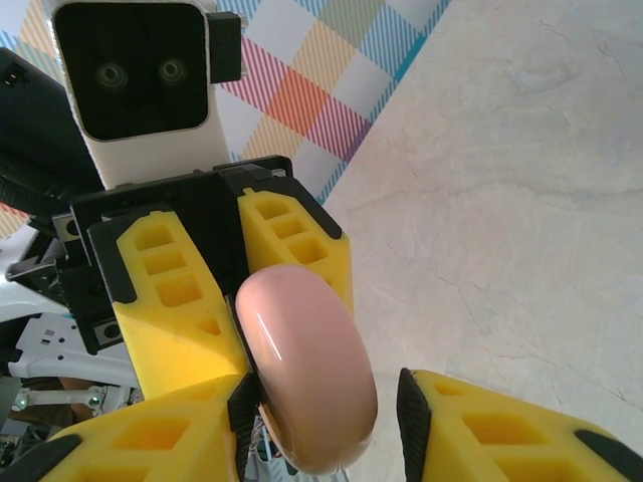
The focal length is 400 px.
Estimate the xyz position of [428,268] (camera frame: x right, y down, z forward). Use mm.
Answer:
(125, 29, 443)

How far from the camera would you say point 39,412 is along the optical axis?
1114 mm

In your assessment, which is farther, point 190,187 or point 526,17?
point 526,17

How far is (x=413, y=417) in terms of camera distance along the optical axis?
7.8cm

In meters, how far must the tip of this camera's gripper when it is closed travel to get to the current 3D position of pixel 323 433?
0.01

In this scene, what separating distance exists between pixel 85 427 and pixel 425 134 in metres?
0.55

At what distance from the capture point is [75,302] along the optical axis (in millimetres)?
147

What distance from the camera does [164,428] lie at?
7.0cm

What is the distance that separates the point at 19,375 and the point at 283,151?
0.51 m

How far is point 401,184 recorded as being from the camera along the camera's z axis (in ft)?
1.80

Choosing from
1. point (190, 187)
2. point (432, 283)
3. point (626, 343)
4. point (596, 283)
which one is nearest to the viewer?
point (190, 187)

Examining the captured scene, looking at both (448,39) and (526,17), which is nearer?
(526,17)

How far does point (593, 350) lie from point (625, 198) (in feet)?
0.39

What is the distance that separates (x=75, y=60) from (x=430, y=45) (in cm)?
63.2

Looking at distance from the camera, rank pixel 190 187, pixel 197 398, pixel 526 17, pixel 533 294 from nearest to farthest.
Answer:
pixel 197 398
pixel 190 187
pixel 533 294
pixel 526 17

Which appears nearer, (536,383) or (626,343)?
(626,343)

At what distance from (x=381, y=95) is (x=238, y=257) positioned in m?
0.65

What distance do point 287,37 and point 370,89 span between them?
17.3cm

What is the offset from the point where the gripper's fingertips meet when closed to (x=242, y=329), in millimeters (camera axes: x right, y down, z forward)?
(-19, -14, 1)

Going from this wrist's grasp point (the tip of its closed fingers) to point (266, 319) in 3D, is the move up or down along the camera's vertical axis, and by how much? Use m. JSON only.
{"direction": "up", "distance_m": 0.018}

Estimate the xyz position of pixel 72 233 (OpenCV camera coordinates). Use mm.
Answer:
(-87, -3, 140)

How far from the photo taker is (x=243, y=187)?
141 millimetres

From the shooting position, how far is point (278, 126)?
699mm

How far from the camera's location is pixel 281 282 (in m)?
0.09

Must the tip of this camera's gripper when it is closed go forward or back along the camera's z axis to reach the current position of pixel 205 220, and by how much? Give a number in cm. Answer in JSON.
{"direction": "forward", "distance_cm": 6.1}

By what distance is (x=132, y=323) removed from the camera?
0.10 m

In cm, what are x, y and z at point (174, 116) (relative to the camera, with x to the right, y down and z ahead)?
(-4.9, -4.3, 13.4)
